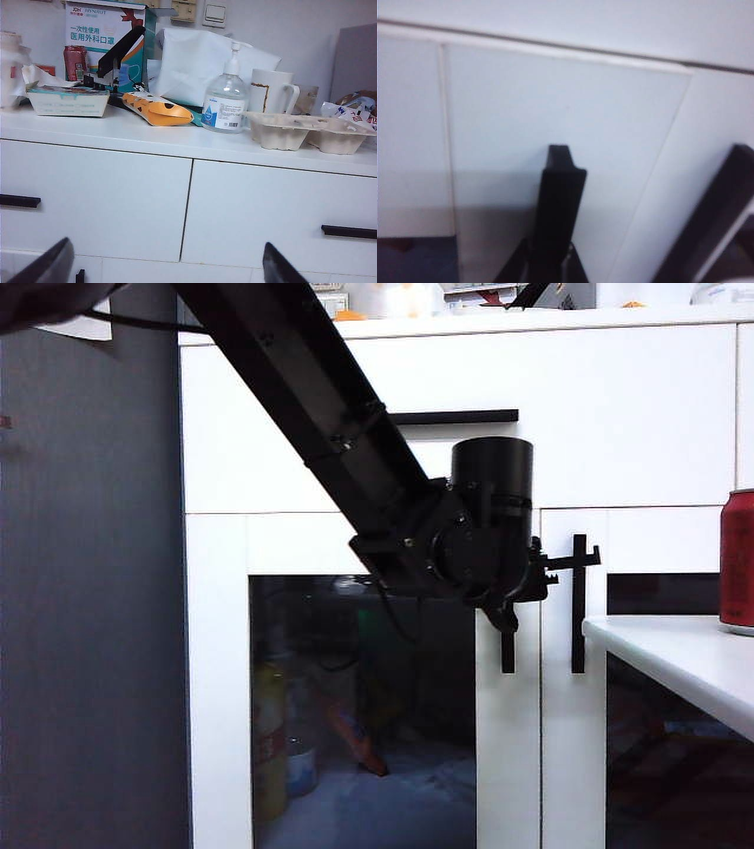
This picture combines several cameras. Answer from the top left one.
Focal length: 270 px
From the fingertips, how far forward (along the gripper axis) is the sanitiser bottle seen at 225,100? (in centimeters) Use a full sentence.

Counting only the direction the gripper points, the sanitiser bottle seen at 225,100 is ahead of the jaw tips by 39.3 cm.

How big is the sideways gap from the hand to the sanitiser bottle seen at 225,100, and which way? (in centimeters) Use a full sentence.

Measured left/right from the fingertips, the sanitiser bottle seen at 225,100 sits 6.3 cm to the right.

